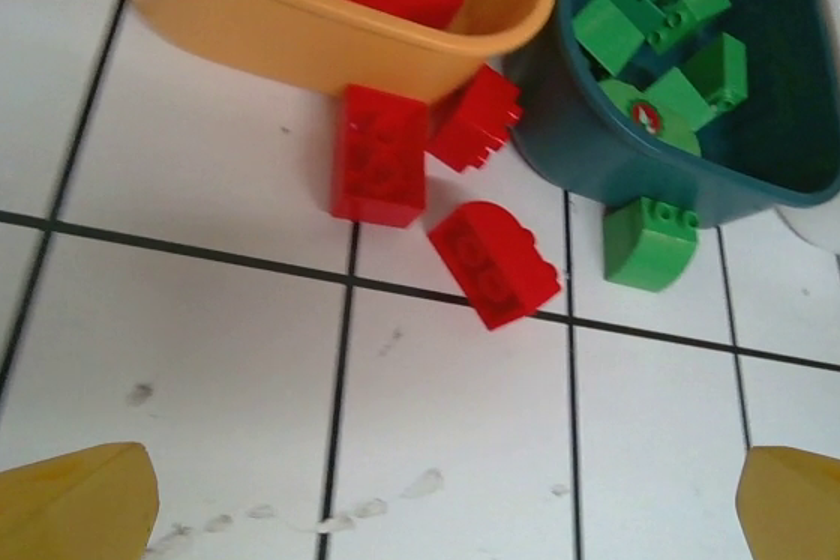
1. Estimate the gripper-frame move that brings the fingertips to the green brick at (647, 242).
8.8 cm right, then 3.5 cm down, then 16.4 cm forward
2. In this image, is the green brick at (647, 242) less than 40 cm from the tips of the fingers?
yes
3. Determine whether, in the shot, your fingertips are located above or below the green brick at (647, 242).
below
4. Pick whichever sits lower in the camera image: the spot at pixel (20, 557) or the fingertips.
the spot at pixel (20, 557)
